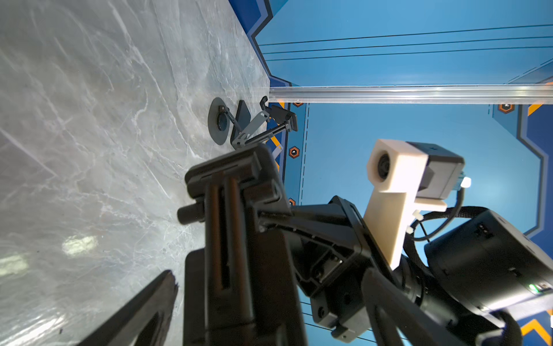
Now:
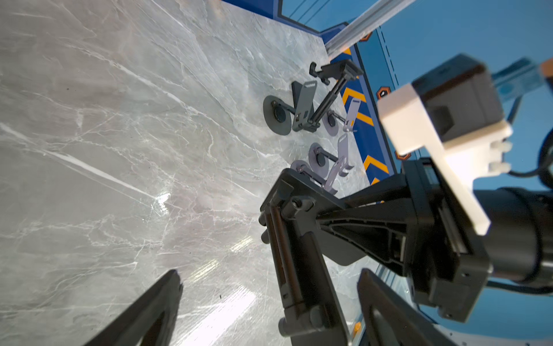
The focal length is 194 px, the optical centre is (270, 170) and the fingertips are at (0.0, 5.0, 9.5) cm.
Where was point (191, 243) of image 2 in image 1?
[47, 235]
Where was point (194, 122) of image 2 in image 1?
[132, 70]
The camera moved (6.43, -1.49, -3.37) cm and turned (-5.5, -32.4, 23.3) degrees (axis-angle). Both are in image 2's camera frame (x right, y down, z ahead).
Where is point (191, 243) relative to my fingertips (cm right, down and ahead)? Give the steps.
Same point in image 1: (47, 235)
Lens distortion: small
Without the rotation = (47, 235) rotated by (5.5, 32.4, -23.3) degrees = (237, 238)
Parallax in x = 237 - 191 = 46 px
Pixels from centre = 237 - 270 = -33 px
Depth = (focal length * move right - pixels from centre * move ahead) / parallax = (194 * 6.43 - (-33) * (-3.37)) / 46 = (1247.42 - 111.21) / 46 = 1136.21 / 46 = 24.7 cm
Right of the camera: about -10.1 cm
Down from the camera: about 8.7 cm
From the fingertips = (right, down, depth) - fingertips = (-10.1, 8.7, 24.7) - (0.0, 5.0, 9.5) = (-10.1, 3.7, 15.2) cm
Would closing now pinch that exact spot? no
